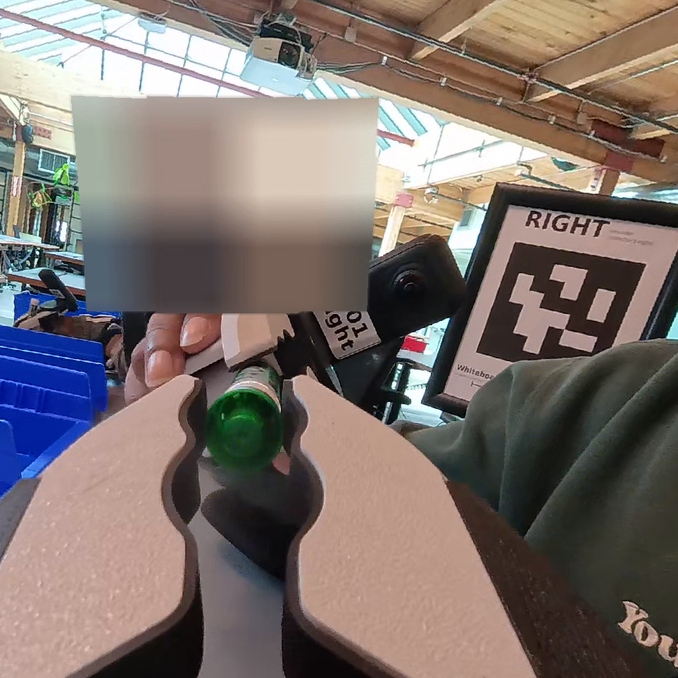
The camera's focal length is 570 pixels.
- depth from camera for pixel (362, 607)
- 2.8 inches.
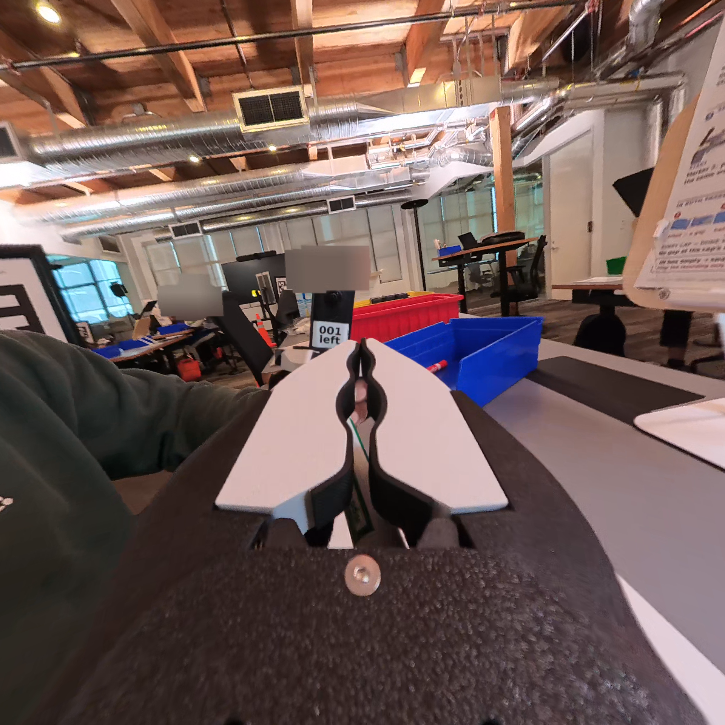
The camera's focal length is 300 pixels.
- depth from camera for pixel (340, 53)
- 128.9 inches.
